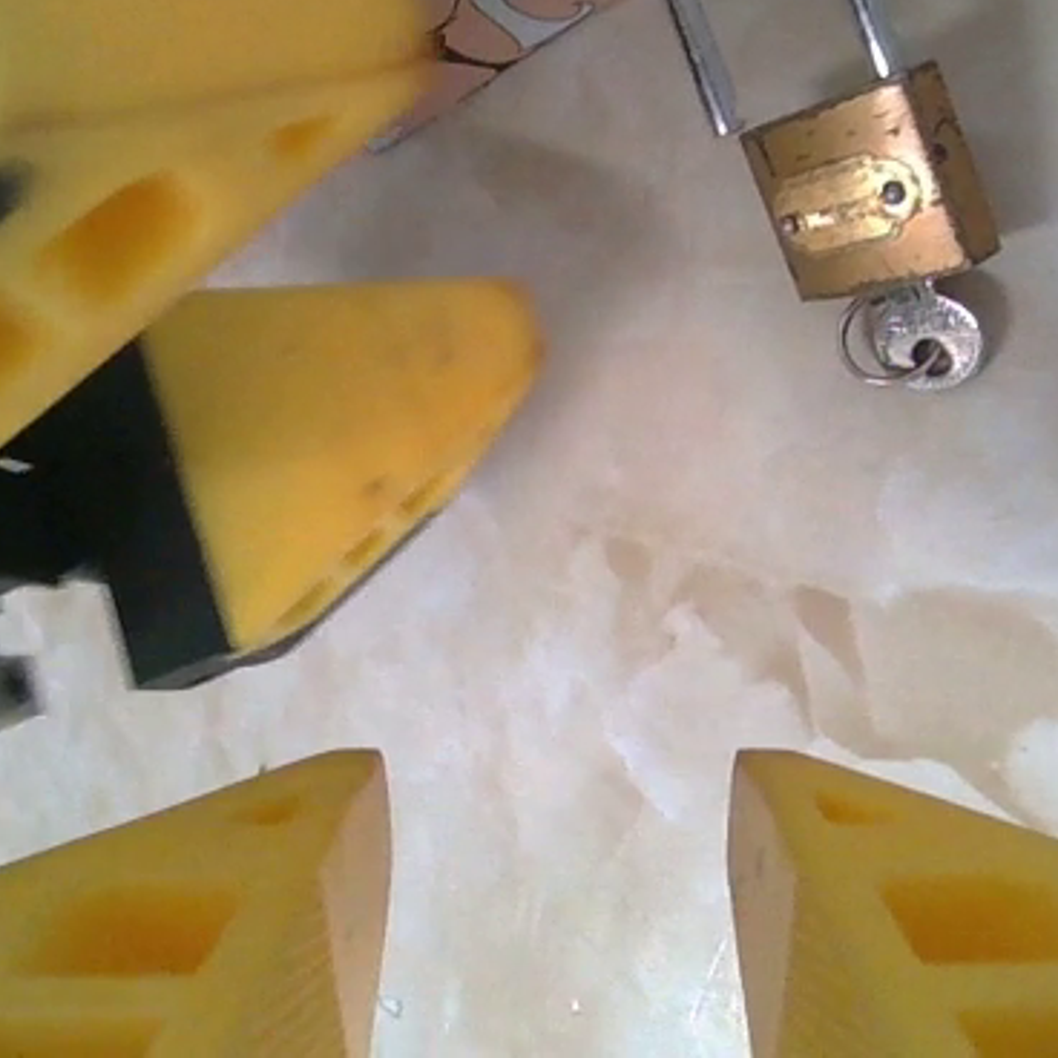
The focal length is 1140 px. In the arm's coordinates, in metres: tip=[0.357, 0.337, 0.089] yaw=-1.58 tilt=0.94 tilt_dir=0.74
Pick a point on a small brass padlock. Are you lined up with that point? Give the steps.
Small brass padlock: at (869, 179)
Spot straight below the gripper: (955, 725)
Gap right in the picture ~ 0.002 m
Gap up in the picture ~ 0.069 m
Picture right, in the arm's axes = (cos(yaw), sin(yaw)) = (cos(-1.58), sin(-1.58)) = (-0.009, -1.000)
Picture up, in the arm's axes = (-sin(yaw), cos(yaw)) = (1.000, -0.009)
Move = gap right * picture right + gap up * picture up = 0.002 * (-0.009, -1.000) + 0.069 * (1.000, -0.009) = (0.069, -0.003) m
Goal = tip + move = (0.357, 0.337) + (0.069, -0.003) = (0.426, 0.334) m
Distance to move = sqrt(0.069**2 + (-0.003)**2) = 0.069 m
Lined up (within 0.02 m)? 0.069 >= 0.02, so no
